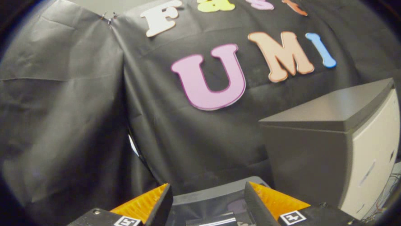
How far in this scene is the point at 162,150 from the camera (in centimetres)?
56.8

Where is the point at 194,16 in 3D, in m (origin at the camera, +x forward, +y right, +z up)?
(0.646, -0.042, 0.603)

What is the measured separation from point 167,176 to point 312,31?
1295mm

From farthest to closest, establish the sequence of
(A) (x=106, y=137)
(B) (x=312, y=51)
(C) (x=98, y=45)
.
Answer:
(B) (x=312, y=51) → (C) (x=98, y=45) → (A) (x=106, y=137)

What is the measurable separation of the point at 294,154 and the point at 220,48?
570 mm

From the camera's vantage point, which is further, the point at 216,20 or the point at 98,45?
the point at 216,20

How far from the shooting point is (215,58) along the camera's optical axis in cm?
60.6

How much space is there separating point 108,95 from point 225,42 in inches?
22.19

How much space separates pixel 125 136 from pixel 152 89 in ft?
0.815

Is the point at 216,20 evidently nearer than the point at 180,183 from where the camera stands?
No

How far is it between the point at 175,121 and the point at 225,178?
1.145 feet

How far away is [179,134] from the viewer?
1.922 ft

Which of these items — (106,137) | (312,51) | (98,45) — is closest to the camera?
(106,137)

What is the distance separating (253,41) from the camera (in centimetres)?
60.8

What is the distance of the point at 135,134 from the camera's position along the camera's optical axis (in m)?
0.572

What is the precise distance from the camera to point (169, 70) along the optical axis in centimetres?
61.8

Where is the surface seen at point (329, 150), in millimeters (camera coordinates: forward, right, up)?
(133, 169, -53)

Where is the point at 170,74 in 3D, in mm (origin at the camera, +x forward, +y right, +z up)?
(616, -130, 193)

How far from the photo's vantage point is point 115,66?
567 millimetres

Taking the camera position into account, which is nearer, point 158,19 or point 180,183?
point 180,183

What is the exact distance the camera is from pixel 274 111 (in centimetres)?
57.2

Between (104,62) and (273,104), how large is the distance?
774 millimetres

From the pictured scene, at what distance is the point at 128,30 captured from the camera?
65.7cm
